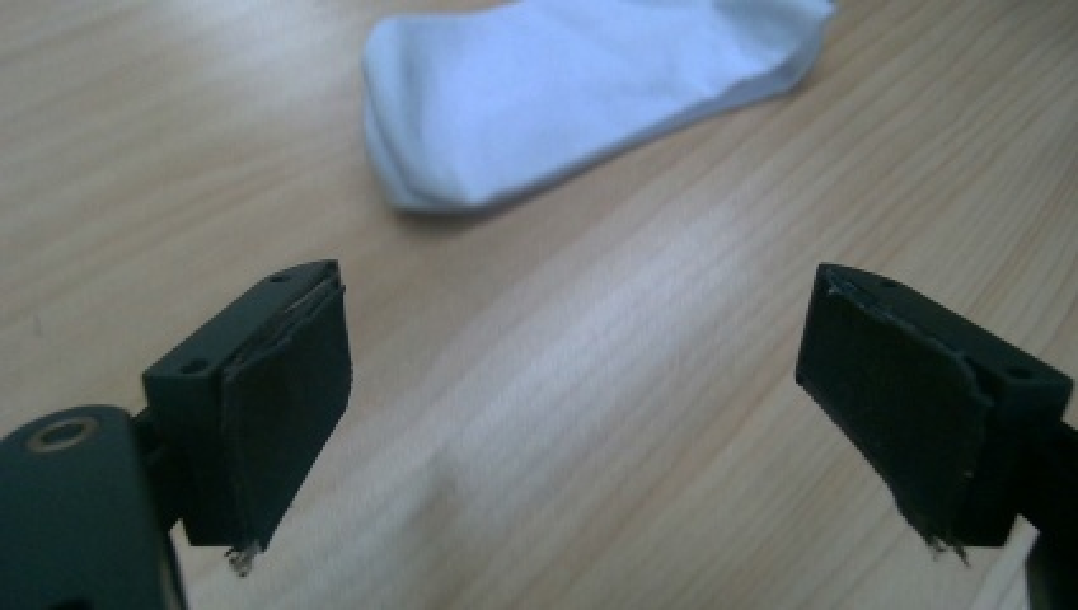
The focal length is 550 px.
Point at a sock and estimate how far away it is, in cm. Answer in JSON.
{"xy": [522, 87], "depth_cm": 20.2}
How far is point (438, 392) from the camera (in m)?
0.157
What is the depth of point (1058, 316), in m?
0.173
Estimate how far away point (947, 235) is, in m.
0.186
